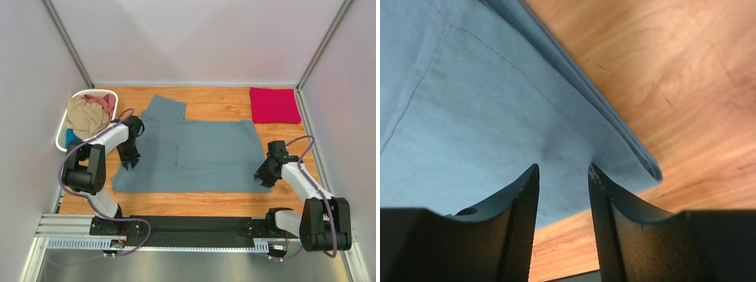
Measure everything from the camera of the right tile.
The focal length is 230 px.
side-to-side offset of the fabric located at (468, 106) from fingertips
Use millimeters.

Left by 59 millimeters

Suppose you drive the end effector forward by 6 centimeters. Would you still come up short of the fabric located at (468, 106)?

No

